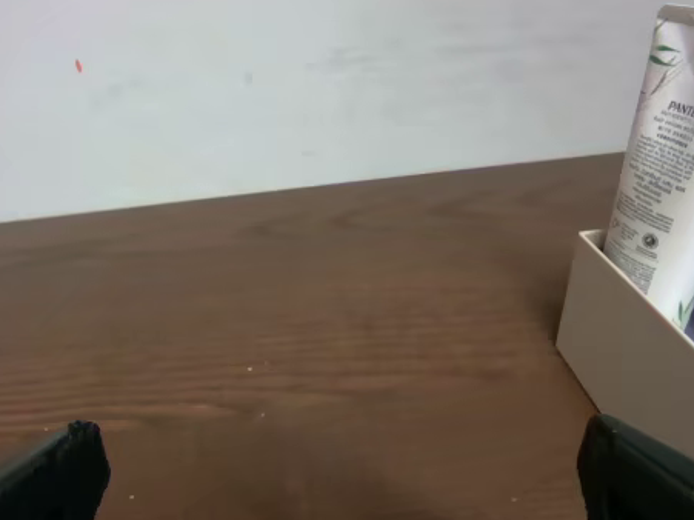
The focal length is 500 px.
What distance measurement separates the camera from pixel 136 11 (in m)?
0.491

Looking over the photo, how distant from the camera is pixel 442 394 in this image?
1.057ft

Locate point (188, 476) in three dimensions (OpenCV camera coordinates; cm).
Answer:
(-9.1, 12.4, 28.0)

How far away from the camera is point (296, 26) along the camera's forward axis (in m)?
0.518

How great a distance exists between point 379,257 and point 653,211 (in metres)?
0.252

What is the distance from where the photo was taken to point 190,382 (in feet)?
1.131

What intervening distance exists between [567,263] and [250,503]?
329mm

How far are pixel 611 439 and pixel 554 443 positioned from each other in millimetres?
225

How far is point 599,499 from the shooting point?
89mm

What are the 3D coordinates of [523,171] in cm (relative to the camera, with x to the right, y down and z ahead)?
(21.4, -10.8, 61.6)

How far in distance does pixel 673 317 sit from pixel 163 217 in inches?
19.58

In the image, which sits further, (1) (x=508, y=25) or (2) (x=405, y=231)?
(1) (x=508, y=25)

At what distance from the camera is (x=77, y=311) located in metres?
0.427

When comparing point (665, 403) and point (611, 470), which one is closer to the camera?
point (611, 470)

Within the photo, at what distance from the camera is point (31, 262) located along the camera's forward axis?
0.504 metres

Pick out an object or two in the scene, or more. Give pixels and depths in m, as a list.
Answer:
- white wall (220, 82): 0.537 m
- box wall (665, 393): 0.231 m

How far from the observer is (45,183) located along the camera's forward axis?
0.573m

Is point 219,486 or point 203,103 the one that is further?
point 203,103
